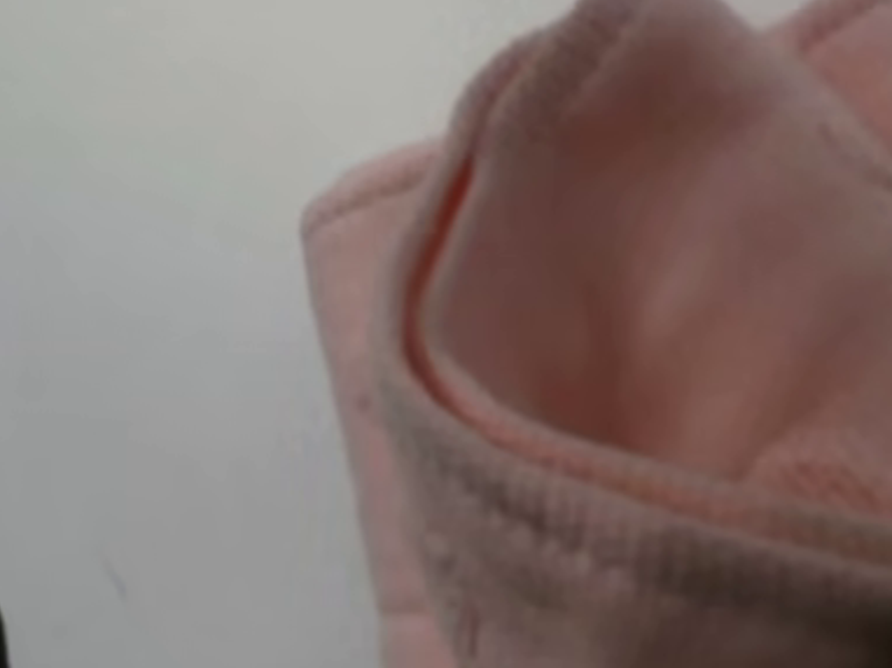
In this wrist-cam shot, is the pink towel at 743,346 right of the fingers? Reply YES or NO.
YES
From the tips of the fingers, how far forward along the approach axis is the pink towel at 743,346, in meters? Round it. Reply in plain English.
Depth-wise, along the approach, the pink towel at 743,346 lies in front of the fingers by 0.04 m.
